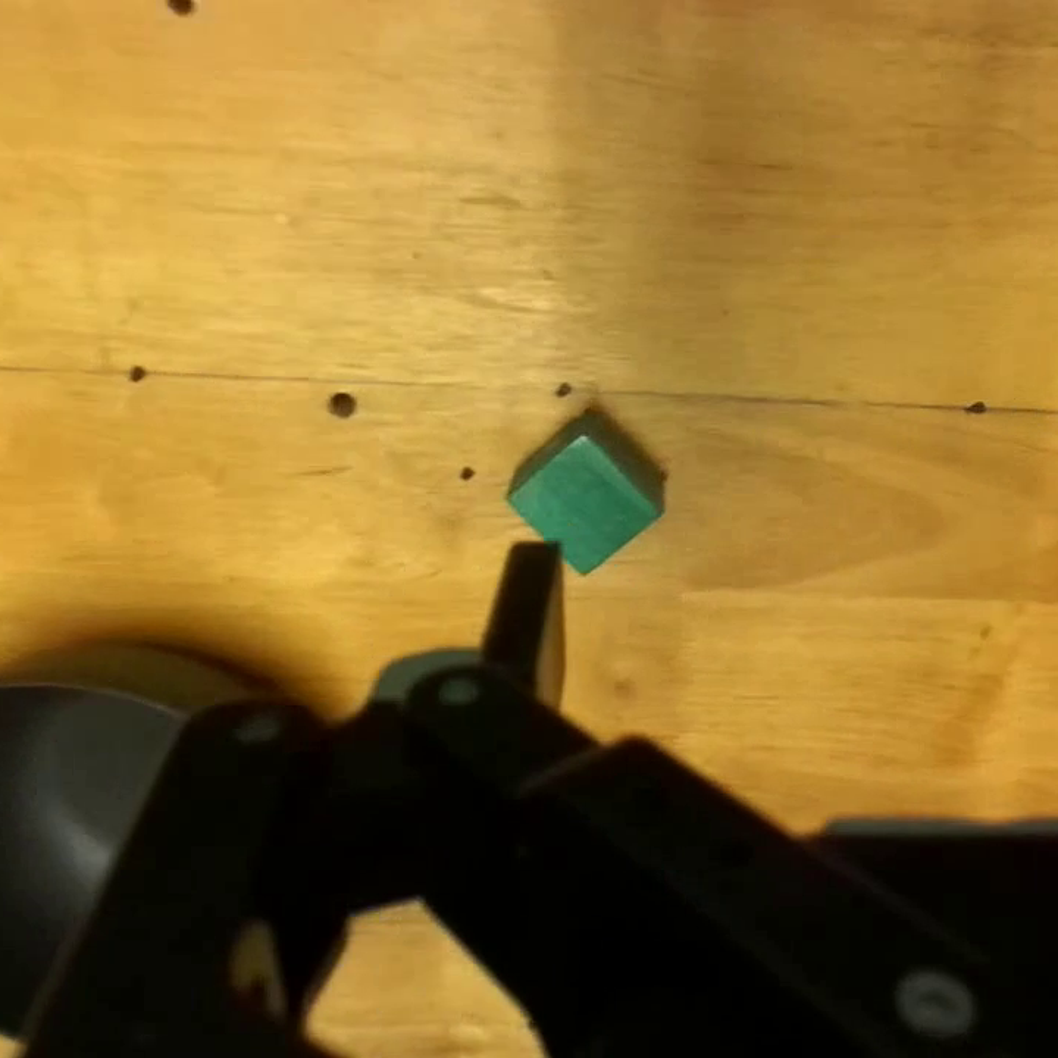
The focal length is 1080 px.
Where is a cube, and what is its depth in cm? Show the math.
Location: (587, 498)
Endpoints: (546, 441), (633, 539)
Apparent size = √((633 − 546)² + (539 − 441)²) = 131 px
Actual size ≈ 4.5 cm
Distance from the camera = focal length × actual size / apparent size = 1080 × 4.5 / 131 = 37.1 cm
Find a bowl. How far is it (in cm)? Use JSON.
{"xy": [2, 838], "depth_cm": 43.7}
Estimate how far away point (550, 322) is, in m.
0.369
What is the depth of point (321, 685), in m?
0.424
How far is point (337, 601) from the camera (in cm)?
41.0
